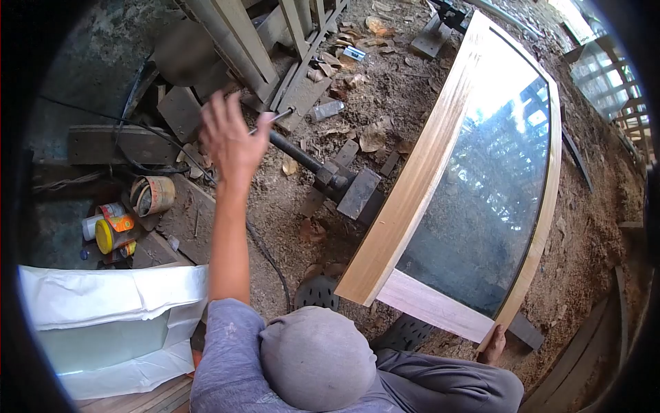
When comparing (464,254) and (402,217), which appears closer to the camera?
(402,217)

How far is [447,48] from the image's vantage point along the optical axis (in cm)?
52.0

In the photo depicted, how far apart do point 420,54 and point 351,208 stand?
23.47 inches

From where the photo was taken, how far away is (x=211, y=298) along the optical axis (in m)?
0.303

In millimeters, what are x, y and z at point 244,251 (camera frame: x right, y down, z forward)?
(-162, 65, 338)

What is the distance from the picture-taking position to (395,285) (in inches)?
14.97

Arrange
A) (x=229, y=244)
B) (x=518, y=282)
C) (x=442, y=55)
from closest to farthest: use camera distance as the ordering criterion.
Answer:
(x=229, y=244) → (x=518, y=282) → (x=442, y=55)

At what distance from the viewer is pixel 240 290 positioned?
326 millimetres

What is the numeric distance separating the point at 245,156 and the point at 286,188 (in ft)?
0.811

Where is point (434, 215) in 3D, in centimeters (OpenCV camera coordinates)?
(26.4, 0.4, 53.8)

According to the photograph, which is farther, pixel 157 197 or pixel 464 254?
pixel 464 254

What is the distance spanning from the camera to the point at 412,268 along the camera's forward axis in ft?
1.292

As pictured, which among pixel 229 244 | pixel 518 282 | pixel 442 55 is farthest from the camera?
pixel 442 55

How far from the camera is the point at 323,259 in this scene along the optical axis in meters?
0.576

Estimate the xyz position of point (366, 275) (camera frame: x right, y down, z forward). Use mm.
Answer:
(53, 114, 384)

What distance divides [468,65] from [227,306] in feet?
2.573

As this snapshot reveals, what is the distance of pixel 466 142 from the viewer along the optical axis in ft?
1.744

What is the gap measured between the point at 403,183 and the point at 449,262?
7.56 inches

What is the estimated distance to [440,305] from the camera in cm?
38.1

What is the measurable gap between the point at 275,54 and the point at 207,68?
0.204 metres

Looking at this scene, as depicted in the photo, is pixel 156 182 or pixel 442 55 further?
pixel 442 55

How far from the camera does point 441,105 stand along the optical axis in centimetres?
38.6

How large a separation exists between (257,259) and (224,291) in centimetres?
25.9
